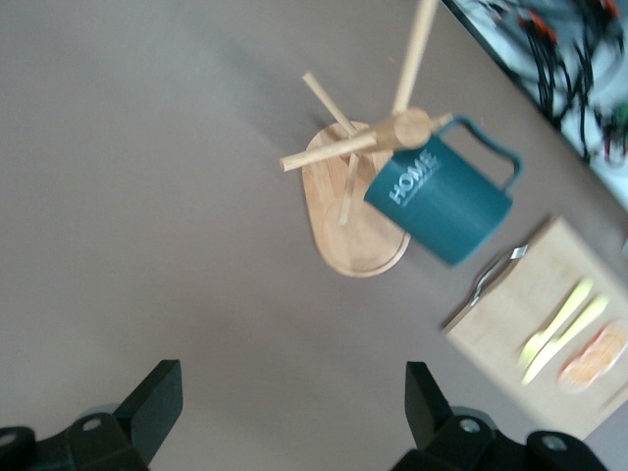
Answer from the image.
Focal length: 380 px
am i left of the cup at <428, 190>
yep
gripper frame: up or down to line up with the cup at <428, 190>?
up
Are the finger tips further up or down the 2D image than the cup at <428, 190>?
down
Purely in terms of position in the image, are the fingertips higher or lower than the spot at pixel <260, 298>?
lower
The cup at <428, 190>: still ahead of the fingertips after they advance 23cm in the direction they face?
nope
